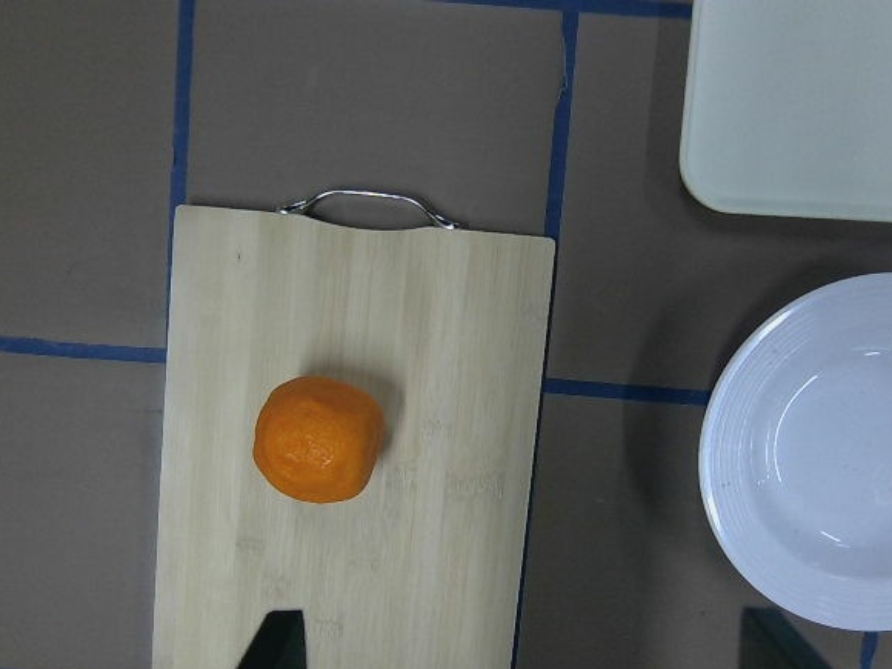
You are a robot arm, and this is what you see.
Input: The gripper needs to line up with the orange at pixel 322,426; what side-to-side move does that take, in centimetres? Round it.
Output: 9 cm left
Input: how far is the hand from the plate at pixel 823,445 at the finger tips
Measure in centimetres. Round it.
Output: ~37 cm
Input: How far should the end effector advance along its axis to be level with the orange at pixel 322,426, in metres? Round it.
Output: ~0.24 m
